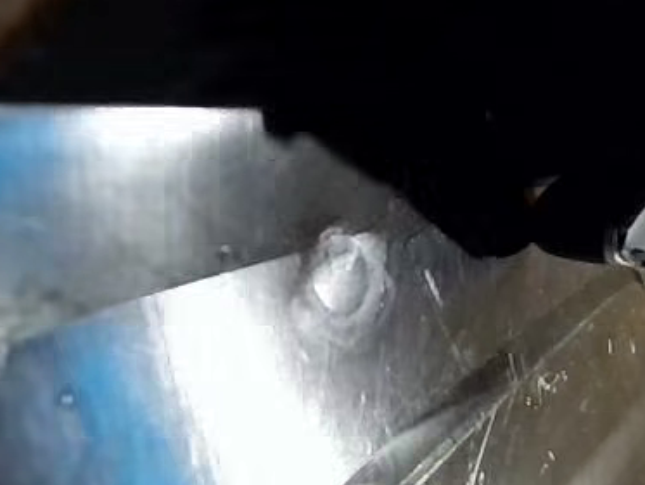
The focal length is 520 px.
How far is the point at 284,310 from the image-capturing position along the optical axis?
6.8cm

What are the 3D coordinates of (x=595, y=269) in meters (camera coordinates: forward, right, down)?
(0.121, 0.068, 0.006)

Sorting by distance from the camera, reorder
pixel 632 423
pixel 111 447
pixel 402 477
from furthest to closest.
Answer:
1. pixel 632 423
2. pixel 402 477
3. pixel 111 447

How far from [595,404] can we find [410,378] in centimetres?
5.8

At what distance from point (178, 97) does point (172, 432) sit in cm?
3.9

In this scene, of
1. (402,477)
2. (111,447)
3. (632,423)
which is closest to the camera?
(111,447)

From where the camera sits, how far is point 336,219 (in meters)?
0.08

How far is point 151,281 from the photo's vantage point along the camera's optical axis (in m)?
0.06

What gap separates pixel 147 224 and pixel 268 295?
16 mm

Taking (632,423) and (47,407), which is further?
(632,423)

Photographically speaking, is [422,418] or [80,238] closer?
[80,238]

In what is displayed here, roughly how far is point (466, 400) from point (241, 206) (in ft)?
0.18

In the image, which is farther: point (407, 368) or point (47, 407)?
point (407, 368)

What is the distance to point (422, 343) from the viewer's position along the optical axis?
0.09m

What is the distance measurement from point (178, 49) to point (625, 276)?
0.394 feet

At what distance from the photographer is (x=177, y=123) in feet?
0.22

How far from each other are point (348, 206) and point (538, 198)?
42mm

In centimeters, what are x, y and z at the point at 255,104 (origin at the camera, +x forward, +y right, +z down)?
(7.4, -0.8, -1.8)

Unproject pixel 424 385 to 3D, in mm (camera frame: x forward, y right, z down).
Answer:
(84, 17, 24)

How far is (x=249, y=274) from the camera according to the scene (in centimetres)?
6.6

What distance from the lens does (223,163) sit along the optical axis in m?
0.07

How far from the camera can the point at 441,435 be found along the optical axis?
85 millimetres

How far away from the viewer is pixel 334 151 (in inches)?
3.19
